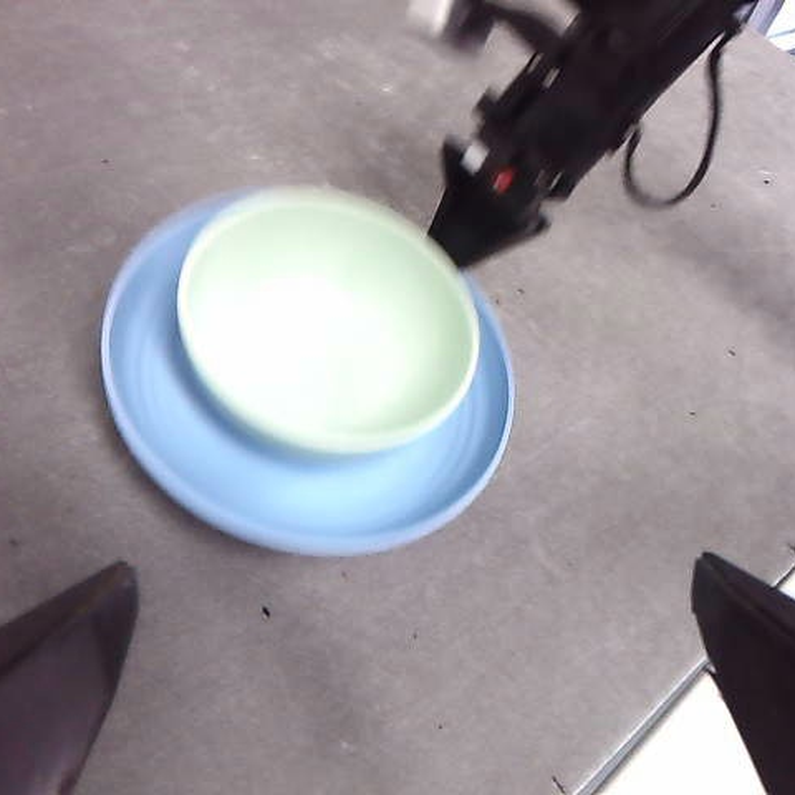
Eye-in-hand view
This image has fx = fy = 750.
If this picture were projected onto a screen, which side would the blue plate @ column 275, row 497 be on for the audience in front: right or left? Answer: Left.
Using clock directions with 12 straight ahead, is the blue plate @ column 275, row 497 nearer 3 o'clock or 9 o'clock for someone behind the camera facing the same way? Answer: 9 o'clock.
